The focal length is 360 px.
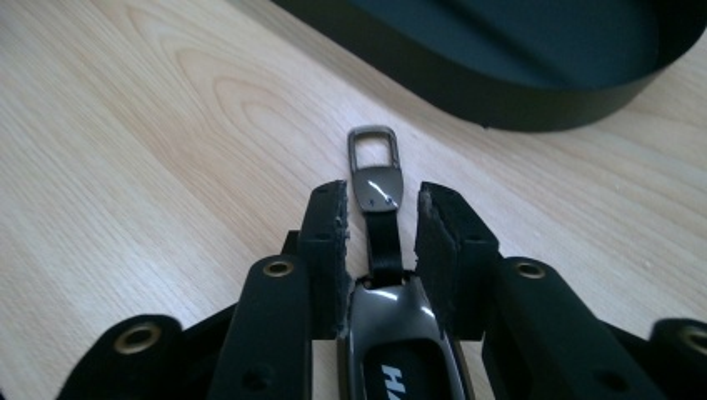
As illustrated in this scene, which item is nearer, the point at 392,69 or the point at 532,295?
the point at 532,295

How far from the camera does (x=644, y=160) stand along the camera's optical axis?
159 millimetres

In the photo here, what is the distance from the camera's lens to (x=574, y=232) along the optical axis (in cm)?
14.7

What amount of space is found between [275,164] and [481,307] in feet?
0.363

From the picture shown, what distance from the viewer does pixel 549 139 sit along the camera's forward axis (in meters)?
0.164

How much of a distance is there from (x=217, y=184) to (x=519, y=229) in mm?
128

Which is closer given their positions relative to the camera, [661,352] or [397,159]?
[661,352]

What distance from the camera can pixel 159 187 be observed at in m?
0.156

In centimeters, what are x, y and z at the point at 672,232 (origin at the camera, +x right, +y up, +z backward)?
(13.0, -1.3, -14.6)

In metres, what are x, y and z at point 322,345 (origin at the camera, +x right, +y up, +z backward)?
(-0.011, -0.053, -0.131)

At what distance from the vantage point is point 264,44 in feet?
0.616

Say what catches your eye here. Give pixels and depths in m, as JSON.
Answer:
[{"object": "black oval tray", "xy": [534, 100], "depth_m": 0.144}, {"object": "metal clasp", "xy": [372, 155], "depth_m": 0.162}, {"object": "dark key fob", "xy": [394, 332], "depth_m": 0.099}]

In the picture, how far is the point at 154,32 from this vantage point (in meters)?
0.191

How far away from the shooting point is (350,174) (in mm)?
154

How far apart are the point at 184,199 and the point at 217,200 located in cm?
1.4

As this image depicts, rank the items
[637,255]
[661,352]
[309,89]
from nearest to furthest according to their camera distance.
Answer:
[661,352]
[637,255]
[309,89]

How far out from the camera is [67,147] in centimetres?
16.4

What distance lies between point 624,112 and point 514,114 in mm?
61
